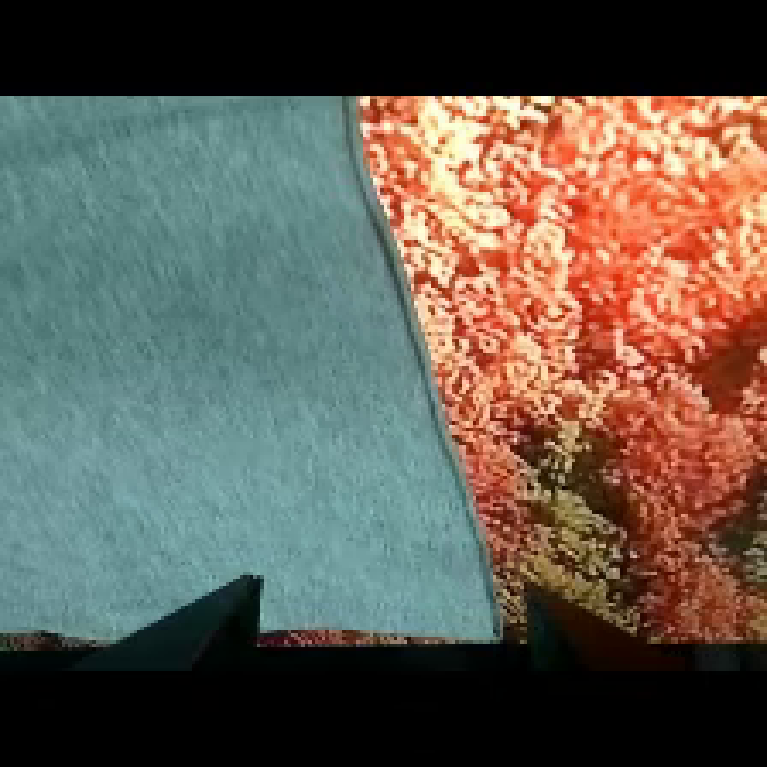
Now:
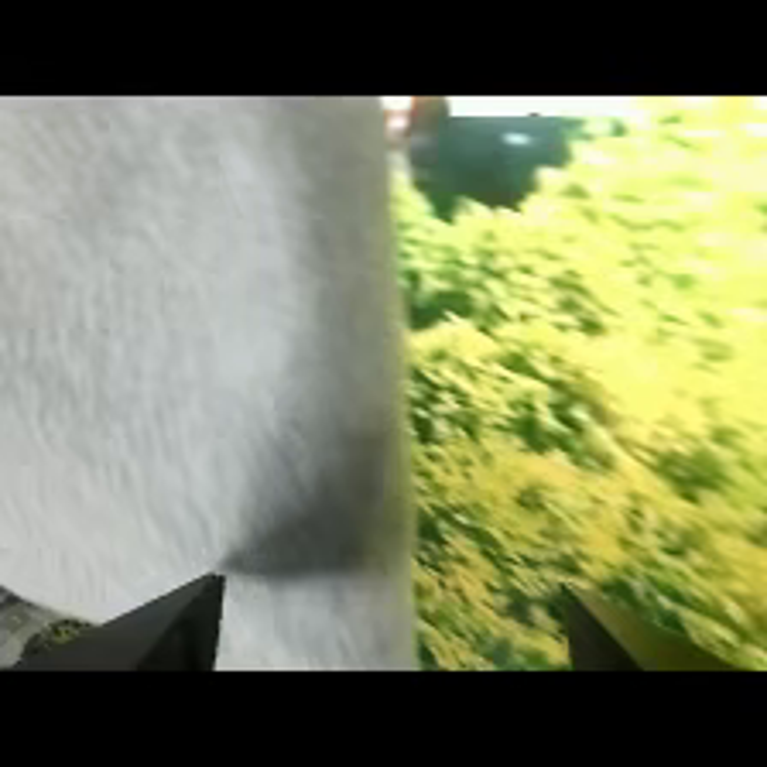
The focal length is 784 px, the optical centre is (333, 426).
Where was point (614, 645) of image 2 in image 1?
on the gripper
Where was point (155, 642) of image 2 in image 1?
on the gripper
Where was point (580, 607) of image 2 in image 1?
on the gripper
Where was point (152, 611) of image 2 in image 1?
on the gripper
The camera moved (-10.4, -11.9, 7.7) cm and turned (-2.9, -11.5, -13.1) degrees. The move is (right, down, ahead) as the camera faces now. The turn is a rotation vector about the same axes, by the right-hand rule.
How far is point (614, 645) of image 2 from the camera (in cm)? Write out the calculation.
Match in image 1: it moves with the camera, so can't triangulate
Depth ≈ 13.2 cm
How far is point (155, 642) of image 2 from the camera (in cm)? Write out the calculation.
Match in image 1: it moves with the camera, so can't triangulate
Depth ≈ 12.8 cm
